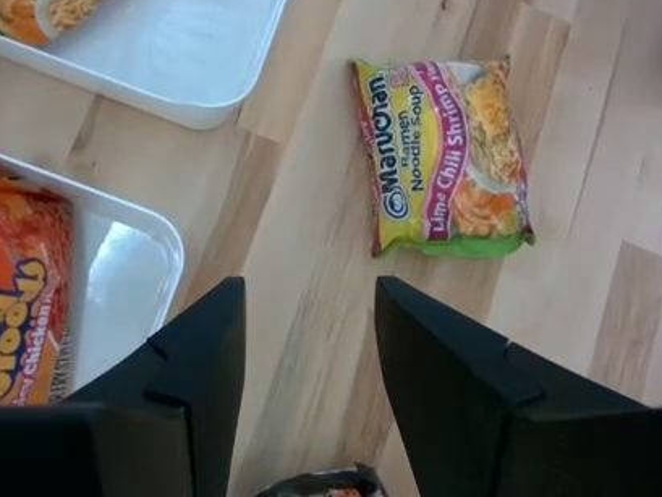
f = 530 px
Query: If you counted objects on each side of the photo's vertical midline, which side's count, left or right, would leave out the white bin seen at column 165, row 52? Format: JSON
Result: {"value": "right"}
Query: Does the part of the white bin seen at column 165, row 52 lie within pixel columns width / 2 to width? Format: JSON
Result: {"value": "no"}
